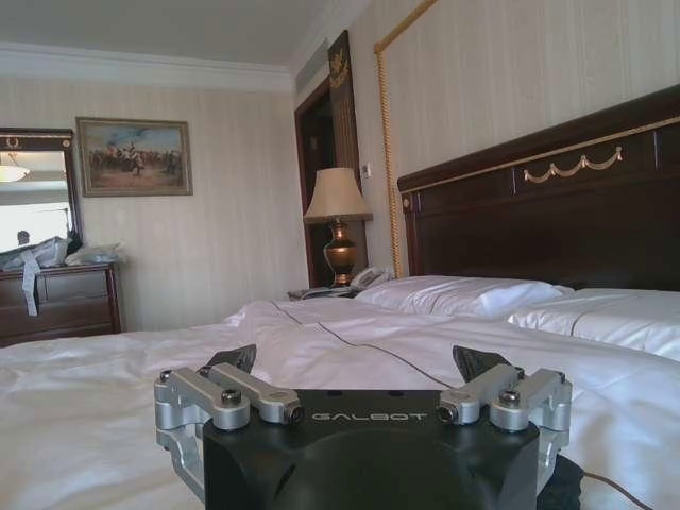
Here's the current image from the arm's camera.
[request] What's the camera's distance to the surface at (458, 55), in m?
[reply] 1.82
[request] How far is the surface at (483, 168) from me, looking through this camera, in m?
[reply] 1.67
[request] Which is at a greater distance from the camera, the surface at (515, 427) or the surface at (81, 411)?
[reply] surface at (81, 411)
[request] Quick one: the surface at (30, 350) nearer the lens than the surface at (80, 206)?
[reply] yes
